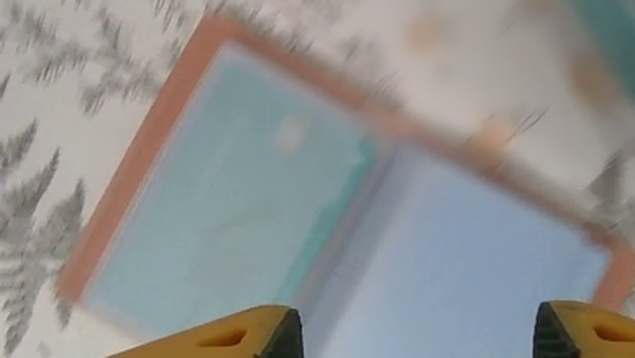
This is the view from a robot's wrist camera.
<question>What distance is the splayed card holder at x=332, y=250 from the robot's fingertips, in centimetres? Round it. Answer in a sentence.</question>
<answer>I'd put it at 12 cm.</answer>
